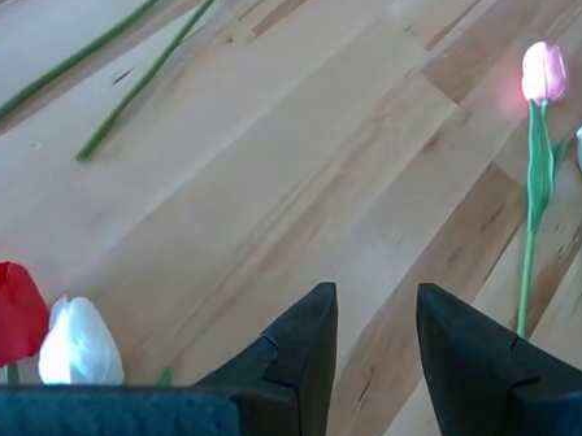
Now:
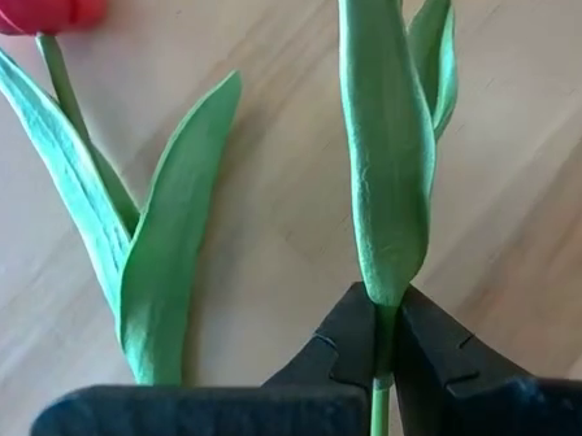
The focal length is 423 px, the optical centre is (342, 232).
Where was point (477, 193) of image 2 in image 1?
hidden
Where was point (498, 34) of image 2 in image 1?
hidden
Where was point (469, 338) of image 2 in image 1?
on the gripper
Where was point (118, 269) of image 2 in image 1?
out of view
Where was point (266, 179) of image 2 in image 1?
hidden
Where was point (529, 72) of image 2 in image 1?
hidden
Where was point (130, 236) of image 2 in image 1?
out of view
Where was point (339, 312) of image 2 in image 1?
on the gripper
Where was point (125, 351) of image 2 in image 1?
out of view
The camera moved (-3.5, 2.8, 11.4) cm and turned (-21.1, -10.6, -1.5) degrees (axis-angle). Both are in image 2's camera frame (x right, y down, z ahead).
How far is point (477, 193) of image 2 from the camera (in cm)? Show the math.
In image 1: hidden, so can't triangulate
Depth ≈ 12.4 cm
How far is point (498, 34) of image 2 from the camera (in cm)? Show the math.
In image 1: hidden, so can't triangulate
Depth ≈ 12.1 cm
